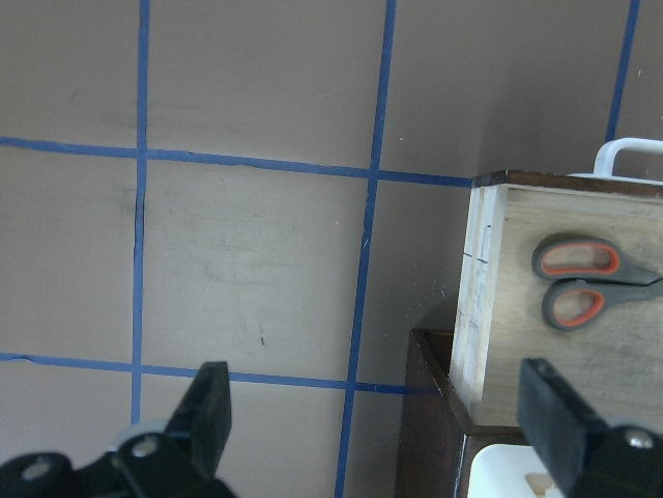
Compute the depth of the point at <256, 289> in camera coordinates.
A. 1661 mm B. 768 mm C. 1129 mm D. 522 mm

D

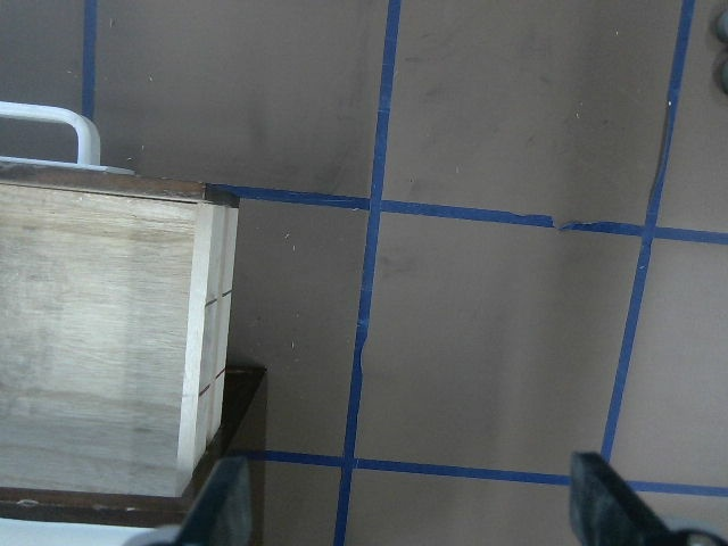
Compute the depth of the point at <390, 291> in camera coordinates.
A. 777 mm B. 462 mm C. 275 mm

B

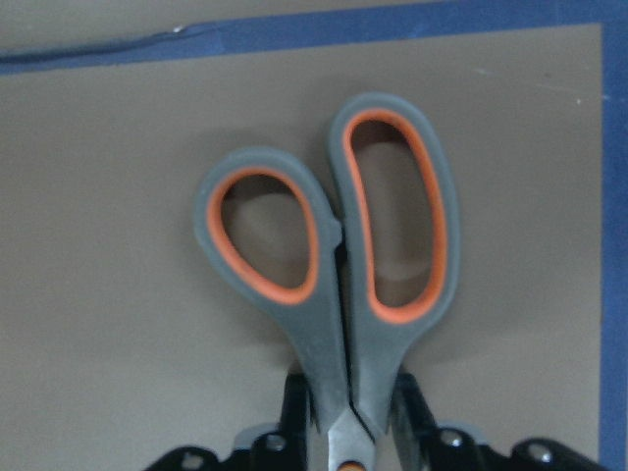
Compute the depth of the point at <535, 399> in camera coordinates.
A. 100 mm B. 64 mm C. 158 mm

C

